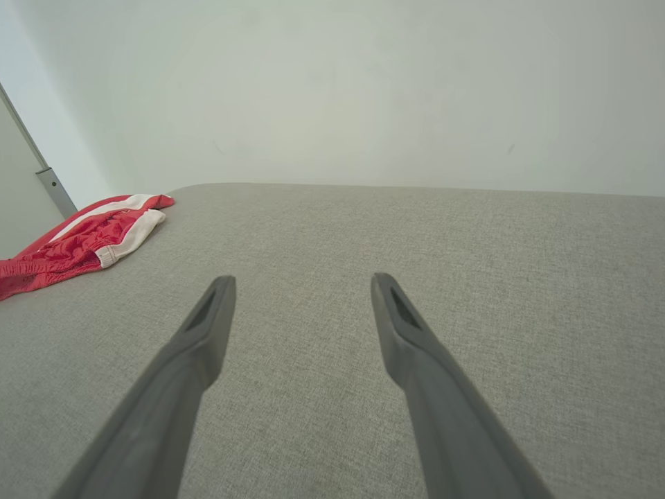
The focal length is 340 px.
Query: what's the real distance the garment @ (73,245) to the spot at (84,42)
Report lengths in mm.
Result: The segment joining the garment @ (73,245) and the spot at (84,42) has a length of 682 millimetres.
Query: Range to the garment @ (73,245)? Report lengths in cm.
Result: Looking through the camera, the garment @ (73,245) is about 40.6 centimetres away.
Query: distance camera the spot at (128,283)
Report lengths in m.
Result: The spot at (128,283) sits 0.331 metres from the camera.
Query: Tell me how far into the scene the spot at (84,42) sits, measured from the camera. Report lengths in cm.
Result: In camera coordinates, the spot at (84,42) has a depth of 79.3 centimetres.
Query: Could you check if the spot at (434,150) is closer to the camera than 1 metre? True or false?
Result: True
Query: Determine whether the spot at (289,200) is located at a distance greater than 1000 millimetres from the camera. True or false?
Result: False
